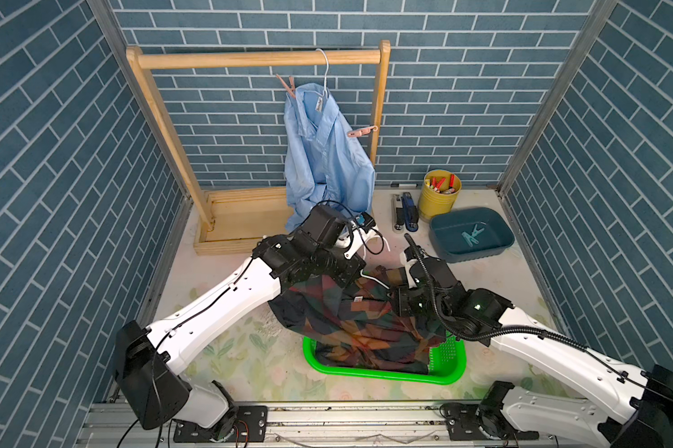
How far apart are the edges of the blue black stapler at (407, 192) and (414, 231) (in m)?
0.146
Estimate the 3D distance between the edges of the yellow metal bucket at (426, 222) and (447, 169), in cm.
18.2
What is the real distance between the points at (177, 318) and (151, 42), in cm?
77.8
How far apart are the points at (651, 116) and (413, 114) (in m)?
0.547
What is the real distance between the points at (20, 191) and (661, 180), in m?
1.228
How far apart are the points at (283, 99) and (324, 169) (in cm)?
23.3
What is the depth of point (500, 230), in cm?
107.5
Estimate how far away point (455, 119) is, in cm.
105.1
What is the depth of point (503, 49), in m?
0.888
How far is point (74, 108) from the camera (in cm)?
72.6
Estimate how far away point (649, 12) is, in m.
0.696
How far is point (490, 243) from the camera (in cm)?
107.7
